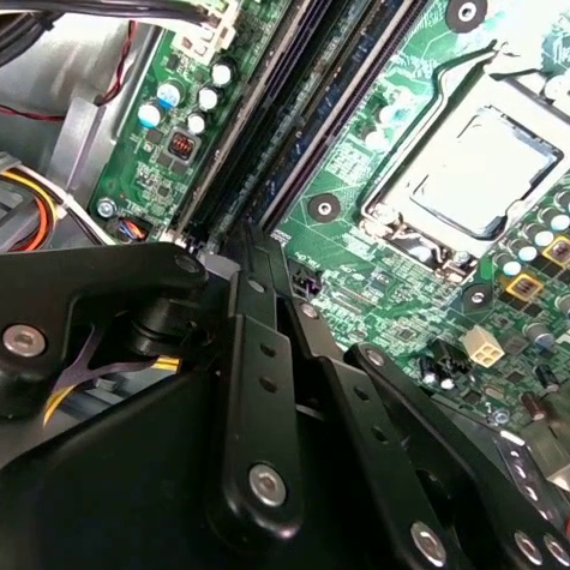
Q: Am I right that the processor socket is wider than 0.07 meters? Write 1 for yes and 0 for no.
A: 0
